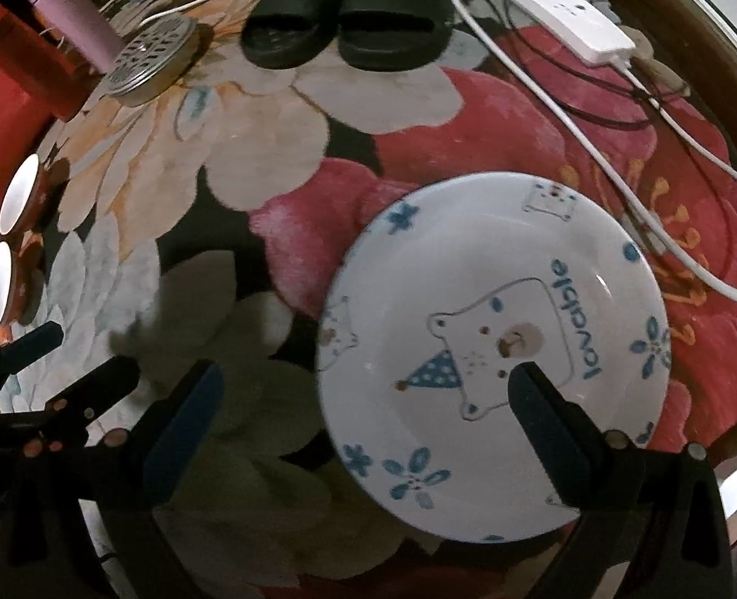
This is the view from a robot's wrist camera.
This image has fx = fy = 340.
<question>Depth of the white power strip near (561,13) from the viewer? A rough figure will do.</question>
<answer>0.21 metres</answer>
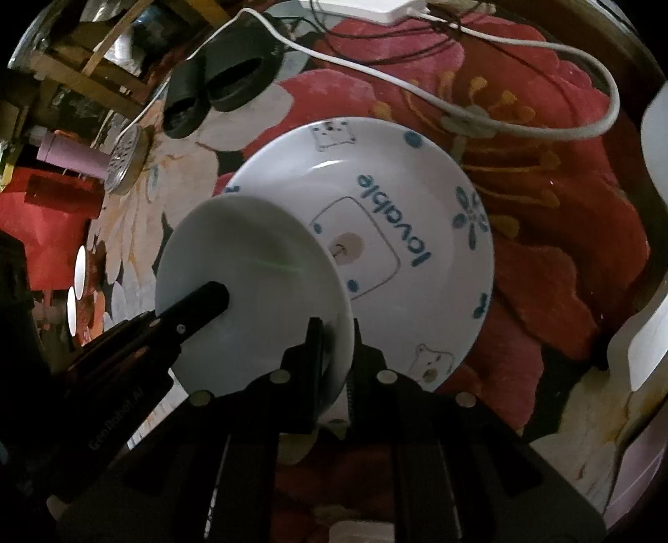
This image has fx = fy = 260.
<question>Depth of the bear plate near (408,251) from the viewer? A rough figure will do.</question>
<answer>0.15 metres</answer>
